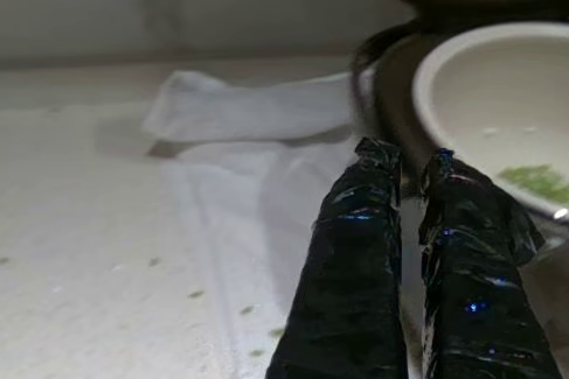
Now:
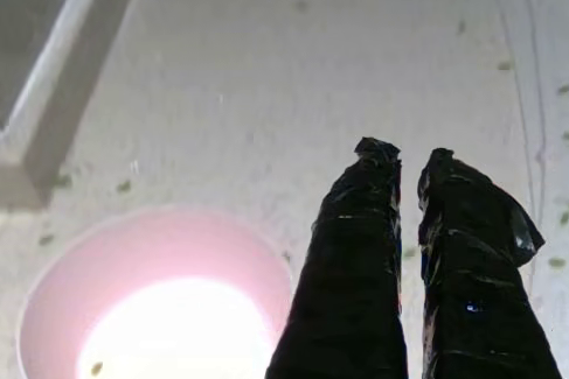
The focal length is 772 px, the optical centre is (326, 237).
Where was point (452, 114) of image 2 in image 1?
[157, 346]
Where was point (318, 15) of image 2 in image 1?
[20, 269]
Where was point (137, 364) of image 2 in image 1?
out of view
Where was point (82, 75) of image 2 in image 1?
out of view
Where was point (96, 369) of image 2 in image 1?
out of view
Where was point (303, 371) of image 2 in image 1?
on the gripper
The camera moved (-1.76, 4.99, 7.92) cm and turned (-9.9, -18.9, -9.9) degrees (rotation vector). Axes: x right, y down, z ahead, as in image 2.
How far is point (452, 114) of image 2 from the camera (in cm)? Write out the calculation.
Match in image 1: (157, 346)
Lens distortion: small
With the camera's turn undone = (157, 346) rotated by (9.9, 18.9, 9.9) degrees = (410, 203)
Shift in y = 203 - 114 = 89 px
Pixels from centre = 203 - 237 = -34 px
Depth = (focal length * move down - pixels from centre * move ahead) / shift = (772 * 4.99 - (-34) * 7.92) / 89 = (3852.28 - (-269.28)) / 89 = 4121.56 / 89 = 46.3 cm
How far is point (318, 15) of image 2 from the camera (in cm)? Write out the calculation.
Match in image 1: (20, 269)
Lens distortion: small
With the camera's turn undone = (20, 269) rotated by (9.9, 18.9, 9.9) degrees = (297, 108)
Shift in y = 108 - 15 = 93 px
Pixels from centre = 108 - 237 = -129 px
Depth = (focal length * move down - pixels from centre * move ahead) / shift = (772 * 4.99 - (-129) * 7.92) / 93 = (3852.28 - (-1021.68)) / 93 = 4873.96 / 93 = 52.4 cm
